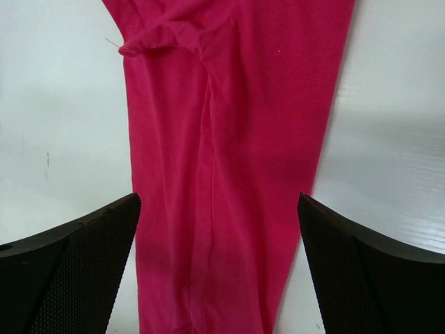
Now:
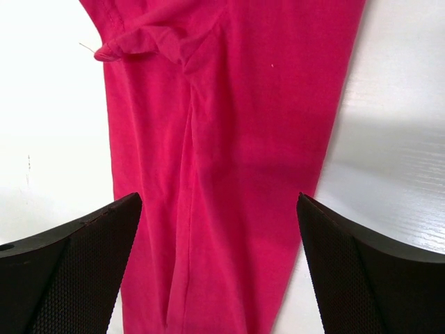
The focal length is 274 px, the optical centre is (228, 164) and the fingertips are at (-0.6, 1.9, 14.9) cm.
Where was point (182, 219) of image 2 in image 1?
[199, 204]
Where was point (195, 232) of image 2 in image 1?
[212, 215]
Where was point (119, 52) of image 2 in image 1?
[141, 46]
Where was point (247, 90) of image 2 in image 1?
[258, 75]
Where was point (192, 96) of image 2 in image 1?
[209, 82]
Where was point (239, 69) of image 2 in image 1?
[251, 55]
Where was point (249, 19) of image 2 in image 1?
[259, 10]
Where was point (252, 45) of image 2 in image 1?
[261, 34]
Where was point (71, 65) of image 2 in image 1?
[93, 63]
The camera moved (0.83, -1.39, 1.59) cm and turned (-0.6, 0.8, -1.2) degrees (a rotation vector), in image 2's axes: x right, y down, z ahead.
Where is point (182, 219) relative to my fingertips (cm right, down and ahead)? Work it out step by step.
Match in image 1: (199, 204)
Lens distortion: small
Corrected for the turn = (199, 204) rotated by (0.6, -0.8, 1.2) degrees = (194, 200)
Shift in y = 200 - 219 = -19 px
Pixels from centre = 200 - 164 = 36 px
Depth = (focal length * move down - pixels from centre * move ahead) / shift = (274 * (-1.39) - 36 * 1.59) / (-19) = (-380.86 - 57.24) / (-19) = -438.1 / (-19) = 23.1 cm
Right of the camera = (x - centre x) * depth / focal length = (182 - 228) * 23.1 / 274 = -3.9 cm
Down from the camera = (y - centre y) * depth / focal length = (219 - 164) * 23.1 / 274 = 4.6 cm
Offset = (right, down, depth) - fingertips = (-3.9, 4.6, 23.1) - (-0.6, 1.9, 14.9) = (-3.3, 2.7, 8.2) cm
Would closing now pinch that exact spot? no
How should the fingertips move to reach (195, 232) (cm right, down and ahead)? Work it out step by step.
Match in image 1: (212, 215)
Lens distortion: small
Corrected for the turn = (212, 215) rotated by (0.6, -0.8, 1.2) degrees = (207, 212)
Shift in y = 212 - 232 = -20 px
Pixels from centre = 212 - 164 = 48 px
Depth = (focal length * move down - pixels from centre * move ahead) / shift = (274 * (-1.39) - 48 * 1.59) / (-20) = (-380.86 - 76.32) / (-20) = -457.18 / (-20) = 22.9 cm
Right of the camera = (x - centre x) * depth / focal length = (195 - 228) * 22.9 / 274 = -2.8 cm
Down from the camera = (y - centre y) * depth / focal length = (232 - 164) * 22.9 / 274 = 5.7 cm
Offset = (right, down, depth) - fingertips = (-2.8, 5.7, 22.9) - (-0.6, 1.9, 14.9) = (-2.2, 3.8, 8.0) cm
Would closing now pinch that exact spot? no
